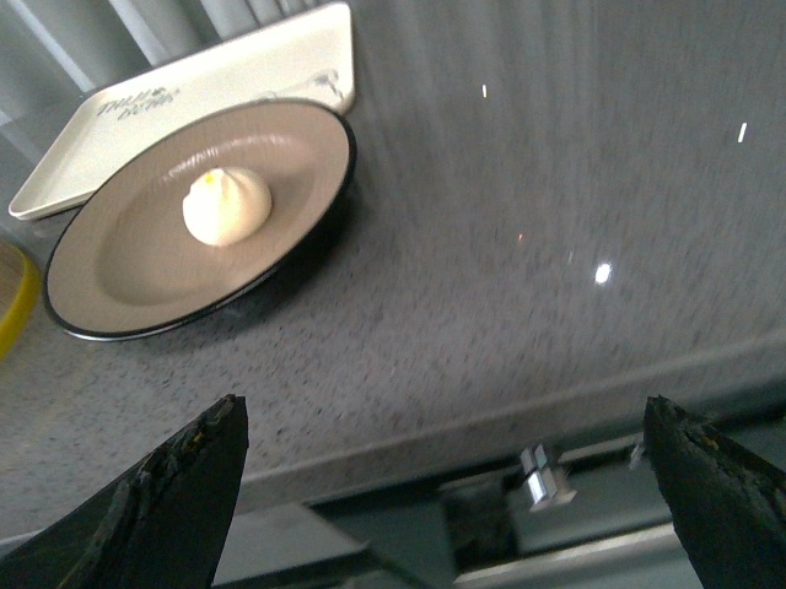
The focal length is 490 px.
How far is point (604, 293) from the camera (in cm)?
23.4
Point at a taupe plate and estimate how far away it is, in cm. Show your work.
Position in the image: (129, 275)
Edges: (50, 313), (347, 124)
Apparent size = sqrt((347 - 50)**2 + (313 - 124)**2) = 352 px
Actual size ~ 21.6 cm
Distance from the camera = focal length * actual size / apparent size = 490 * 21.6 / 352 = 30.1 cm
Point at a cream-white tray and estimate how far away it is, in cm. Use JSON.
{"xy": [299, 58], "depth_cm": 53.7}
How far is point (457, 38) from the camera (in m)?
0.449
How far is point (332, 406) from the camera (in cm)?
24.4
